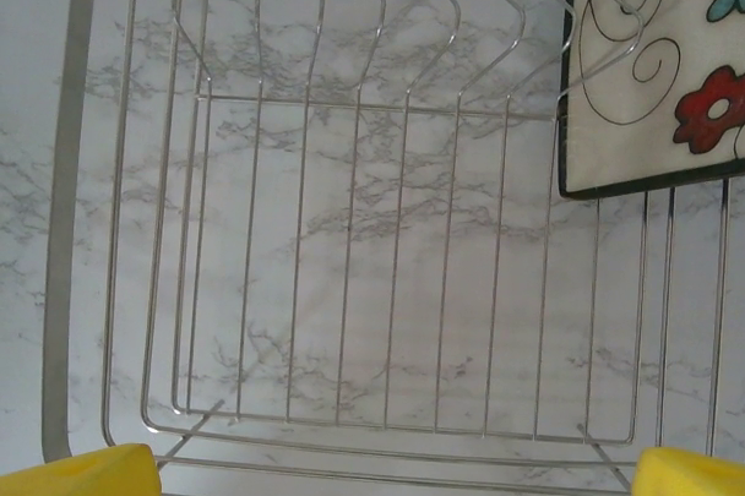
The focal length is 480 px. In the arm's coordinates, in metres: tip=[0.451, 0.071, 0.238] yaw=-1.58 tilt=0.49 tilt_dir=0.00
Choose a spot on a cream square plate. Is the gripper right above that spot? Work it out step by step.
Cream square plate: at (674, 71)
Going straight down, the gripper lands at: (398, 361)
Error right in the image ≈ 0.134 m
Error up in the image ≈ 0.148 m
Image right, in the arm's axes = (cos(yaw), sin(yaw)) = (cos(-1.58), sin(-1.58)) = (-0.009, -1.000)
Image up, in the arm's axes = (-sin(yaw), cos(yaw)) = (1.000, -0.009)
Move = error right × image right + error up × image up = 0.134 × (-0.009, -1.000) + 0.148 × (1.000, -0.009) = (0.147, -0.135) m
Goal = tip + move = (0.451, 0.071) + (0.147, -0.135) = (0.598, -0.064) m
Distance to move = √(0.147² + (-0.135)²) = 0.200 m
Lined up (within 0.02 m)? 0.200 ≥ 0.02, so no
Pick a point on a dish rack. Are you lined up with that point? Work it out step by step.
Dish rack: at (355, 371)
Going straight down, the gripper lands at: (398, 361)
Error right in the image ≈ -0.028 m
Error up in the image ≈ -0.006 m
Image right, in the arm's axes = (cos(yaw), sin(yaw)) = (cos(-1.58), sin(-1.58)) = (-0.009, -1.000)
Image up, in the arm's axes = (-sin(yaw), cos(yaw)) = (1.000, -0.009)
Move = error right × image right + error up × image up = -0.028 × (-0.009, -1.000) + (-0.006) × (1.000, -0.009) = (-0.006, 0.028) m
Goal = tip + move = (0.451, 0.071) + (-0.006, 0.028) = (0.445, 0.099) m
Distance to move = √((-0.006)² + 0.028²) = 0.029 m
Lined up (within 0.02 m)? 0.029 ≥ 0.02, so no
